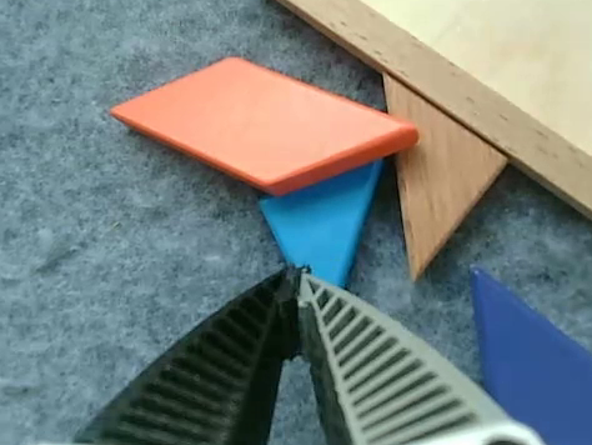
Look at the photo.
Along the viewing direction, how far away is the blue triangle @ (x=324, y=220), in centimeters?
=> 12.5cm
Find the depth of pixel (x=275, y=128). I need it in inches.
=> 4.7in
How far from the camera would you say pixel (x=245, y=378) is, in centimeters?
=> 9.4cm
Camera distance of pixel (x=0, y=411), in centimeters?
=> 14.9cm
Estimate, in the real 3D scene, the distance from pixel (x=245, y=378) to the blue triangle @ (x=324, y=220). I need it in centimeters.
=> 4.2cm
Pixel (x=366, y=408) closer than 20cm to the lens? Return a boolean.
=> true
